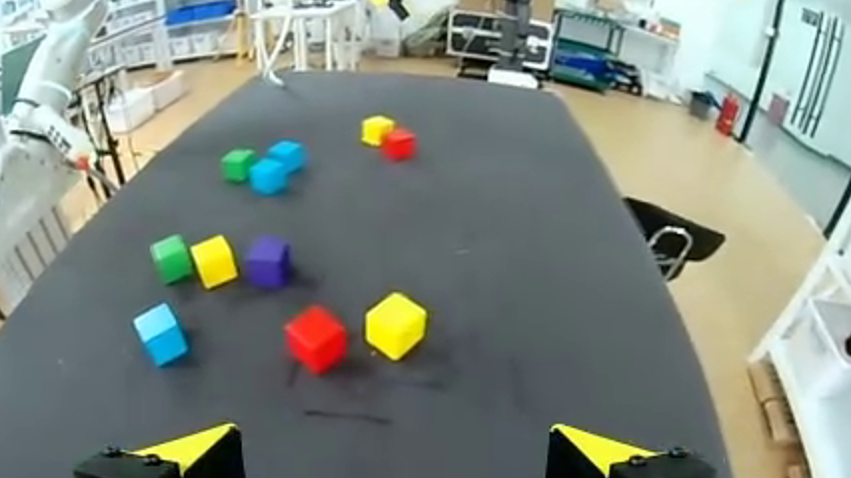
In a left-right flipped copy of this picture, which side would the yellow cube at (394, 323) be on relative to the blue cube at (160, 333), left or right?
left
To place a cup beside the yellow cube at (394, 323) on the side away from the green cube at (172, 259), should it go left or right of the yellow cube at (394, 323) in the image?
right
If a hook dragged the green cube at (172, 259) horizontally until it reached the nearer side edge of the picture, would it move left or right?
left
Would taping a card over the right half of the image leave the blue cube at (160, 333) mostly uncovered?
yes
